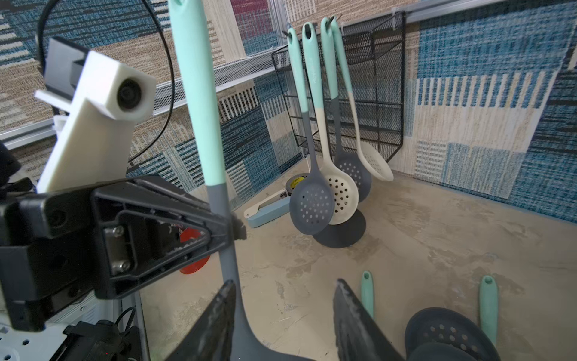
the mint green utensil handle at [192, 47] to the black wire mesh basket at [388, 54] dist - 53.9 centimeters
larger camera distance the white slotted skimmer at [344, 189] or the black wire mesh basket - The black wire mesh basket
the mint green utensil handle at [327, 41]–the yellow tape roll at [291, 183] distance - 43.9 centimeters
